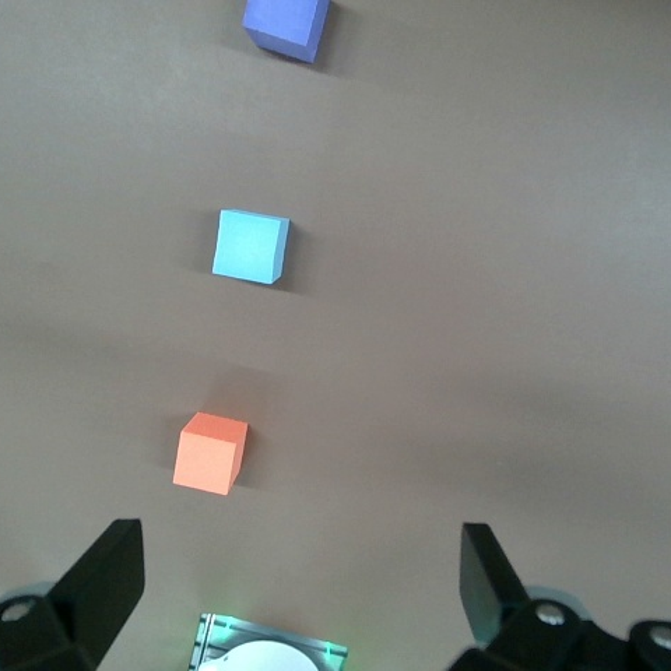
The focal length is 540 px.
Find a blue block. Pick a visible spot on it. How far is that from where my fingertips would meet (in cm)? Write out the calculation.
Where the fingertips would meet: pixel (307, 534), depth: about 16.4 cm
Blue block: pixel (250, 245), depth: about 51.4 cm
Forward = object depth - fingertip depth = 51.4 - 16.4 = 35.0 cm
Right of the fingertips: about -7.7 cm
Down from the fingertips: about -14.7 cm
Straight-line distance = sqrt(forward^2 + right^2 + down^2) = sqrt(35.0^2 + (-7.7)^2 + (-14.7)^2) = 38.7 cm
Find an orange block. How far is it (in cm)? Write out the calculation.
Position in the image: (210, 443)
Opposite edges: (202, 490), (217, 416)
Span in pixels = sqrt((217 - 202)^2 + (490 - 416)^2) = 76 px
True span: about 8.2 cm
Distance from the camera = focal length * true span / span in pixels = 540 * 8.2 / 76 = 58.3 cm
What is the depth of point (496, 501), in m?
0.63
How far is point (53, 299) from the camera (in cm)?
59.8
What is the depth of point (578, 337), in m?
0.58
